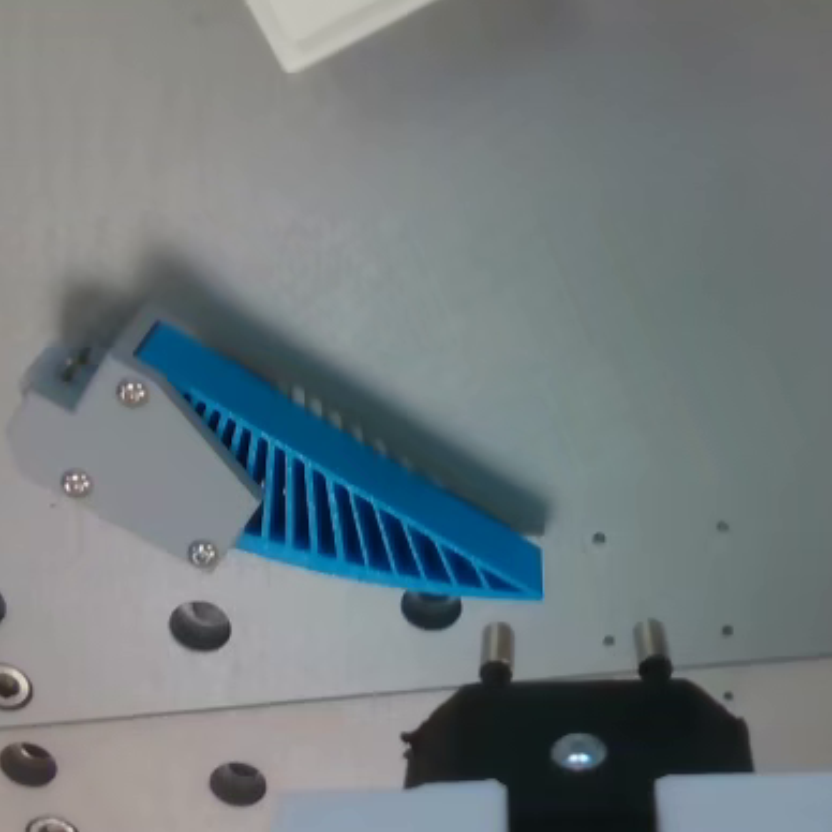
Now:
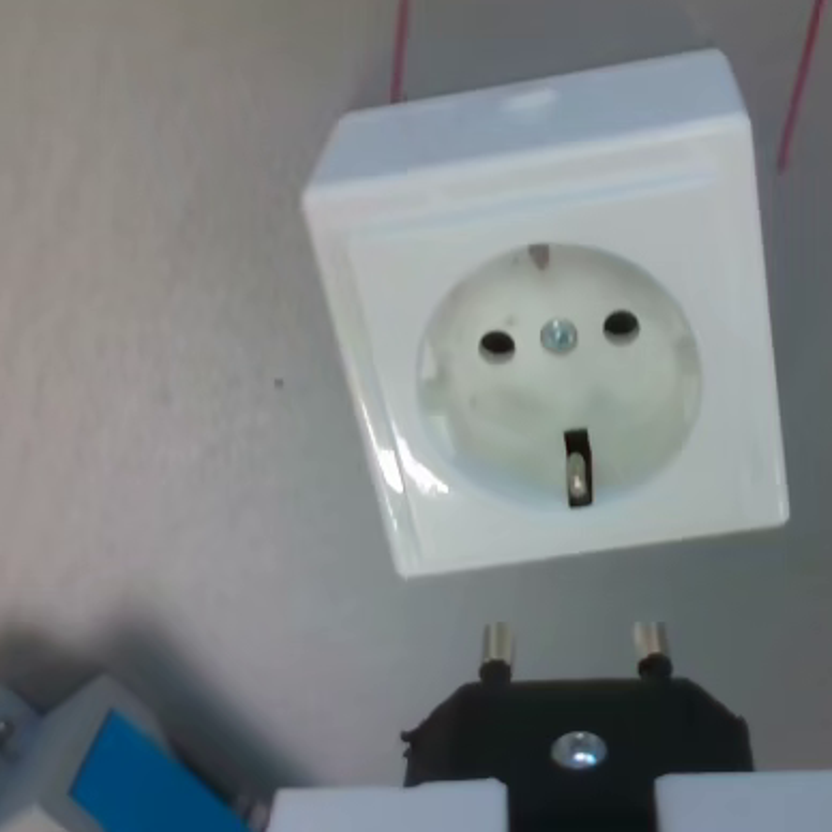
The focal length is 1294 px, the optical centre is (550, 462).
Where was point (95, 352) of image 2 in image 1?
[65, 31]
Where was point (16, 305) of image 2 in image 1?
[1, 10]
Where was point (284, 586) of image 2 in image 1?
[254, 191]
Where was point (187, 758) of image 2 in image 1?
[230, 360]
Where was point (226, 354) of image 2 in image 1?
[154, 5]
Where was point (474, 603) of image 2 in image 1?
[397, 165]
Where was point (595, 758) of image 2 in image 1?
moved
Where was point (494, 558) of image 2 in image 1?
[346, 30]
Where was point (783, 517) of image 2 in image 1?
out of view
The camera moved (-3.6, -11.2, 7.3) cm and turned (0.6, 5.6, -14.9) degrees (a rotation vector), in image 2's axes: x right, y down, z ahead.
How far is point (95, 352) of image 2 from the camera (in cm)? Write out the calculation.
Match in image 1: (65, 31)
Lens distortion: small
Without the rotation = (65, 31) rotated by (-0.6, -5.6, 14.9) degrees = (51, -101)
Parallax in y = -101 - 352 = -453 px
Pixels from centre = -101 - 462 = -563 px
Depth = (focal length × move down - pixels from centre × move ahead) / parallax = (1294 × (-11.2) - (-563) × 7.3) / (-453) = (-14492.8 - (-4109.9)) / (-453) = -10382.9 / (-453) = 22.9 cm
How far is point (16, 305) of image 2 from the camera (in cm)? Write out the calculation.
Match in image 1: (1, 10)
Lens distortion: small
Without the rotation = (1, 10) rotated by (-0.6, -5.6, 14.9) degrees = (-10, -141)
Parallax in y = -141 - 305 = -446 px
Pixels from centre = -141 - 462 = -603 px
Depth = (focal length × move down - pixels from centre × move ahead) / parallax = (1294 × (-11.2) - (-603) × 7.3) / (-446) = (-14492.8 - (-4401.9)) / (-446) = -10090.9 / (-446) = 22.6 cm
